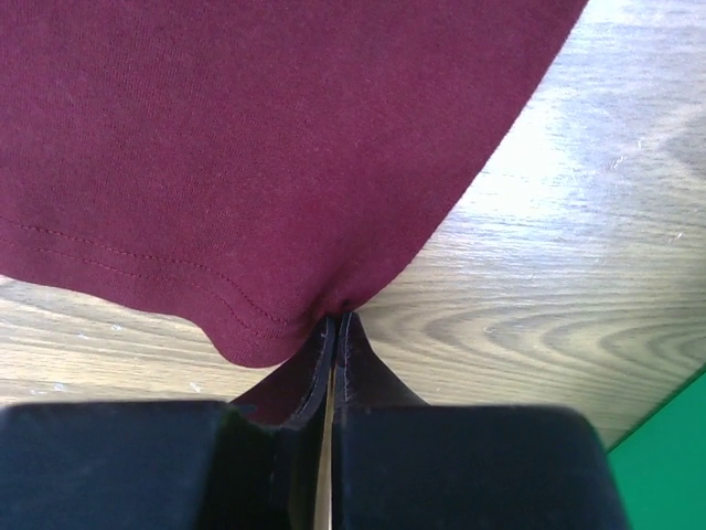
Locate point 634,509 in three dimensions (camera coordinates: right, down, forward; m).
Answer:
(0.101, 0.087, 0.156)

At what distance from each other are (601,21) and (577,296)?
0.078 metres

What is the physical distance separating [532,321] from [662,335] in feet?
0.143

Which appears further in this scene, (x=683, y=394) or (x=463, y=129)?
(x=683, y=394)

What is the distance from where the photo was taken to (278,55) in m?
0.107

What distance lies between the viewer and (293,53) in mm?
106

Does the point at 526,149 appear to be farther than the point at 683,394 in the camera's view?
No

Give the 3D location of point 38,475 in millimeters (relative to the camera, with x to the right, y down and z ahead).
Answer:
(-23, 15, 31)

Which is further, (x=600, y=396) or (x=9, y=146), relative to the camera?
(x=600, y=396)

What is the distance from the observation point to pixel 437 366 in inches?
6.20

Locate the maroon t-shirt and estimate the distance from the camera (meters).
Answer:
(254,133), 0.117 meters

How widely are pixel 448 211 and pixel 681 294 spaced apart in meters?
0.079

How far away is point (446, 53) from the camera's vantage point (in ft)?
0.343

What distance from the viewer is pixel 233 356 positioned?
15.6 centimetres

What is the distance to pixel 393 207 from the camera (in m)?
0.126

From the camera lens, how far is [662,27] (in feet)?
0.327

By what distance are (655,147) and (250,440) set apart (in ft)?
0.405

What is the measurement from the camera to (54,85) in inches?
4.39
